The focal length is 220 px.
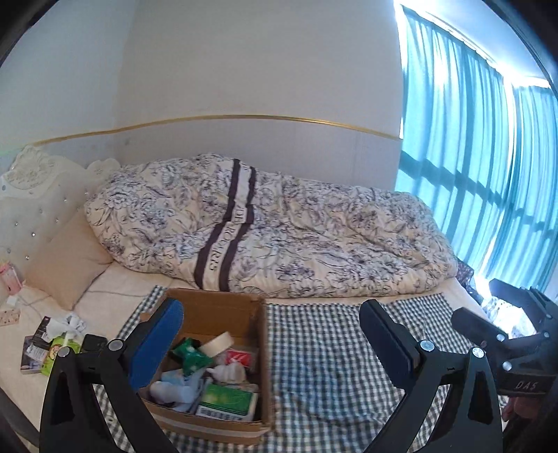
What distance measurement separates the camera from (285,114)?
112.6 cm

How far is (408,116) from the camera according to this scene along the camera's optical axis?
3.553ft

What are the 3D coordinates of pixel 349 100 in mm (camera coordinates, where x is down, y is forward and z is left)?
(-852, 1053, -483)

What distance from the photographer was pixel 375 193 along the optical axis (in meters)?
0.94

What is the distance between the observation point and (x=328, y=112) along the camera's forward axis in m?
1.10

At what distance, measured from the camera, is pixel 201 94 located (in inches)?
42.65

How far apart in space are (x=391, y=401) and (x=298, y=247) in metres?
0.59

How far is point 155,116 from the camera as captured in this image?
113.4 cm

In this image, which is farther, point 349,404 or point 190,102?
point 190,102

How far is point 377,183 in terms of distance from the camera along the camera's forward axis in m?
1.26

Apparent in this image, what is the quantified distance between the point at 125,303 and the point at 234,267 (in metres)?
0.38

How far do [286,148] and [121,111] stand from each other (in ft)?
4.21

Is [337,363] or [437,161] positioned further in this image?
[437,161]

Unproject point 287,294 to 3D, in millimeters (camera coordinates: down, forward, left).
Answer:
(167, 630, -50)

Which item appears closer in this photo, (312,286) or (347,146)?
(312,286)

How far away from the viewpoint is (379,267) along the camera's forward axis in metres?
0.66

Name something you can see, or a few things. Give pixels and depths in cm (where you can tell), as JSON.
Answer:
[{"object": "green crinkled packet", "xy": [190, 354], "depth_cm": 35.5}, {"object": "green-and-white flat box", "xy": [228, 401], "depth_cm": 27.1}, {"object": "floral rumpled duvet", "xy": [279, 230], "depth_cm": 87.8}, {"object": "dark booklet", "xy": [35, 348]}, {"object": "green juice carton", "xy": [53, 354]}, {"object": "blue-and-white checked cloth", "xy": [331, 348], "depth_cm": 46.7}]

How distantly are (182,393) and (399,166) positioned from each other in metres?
1.64
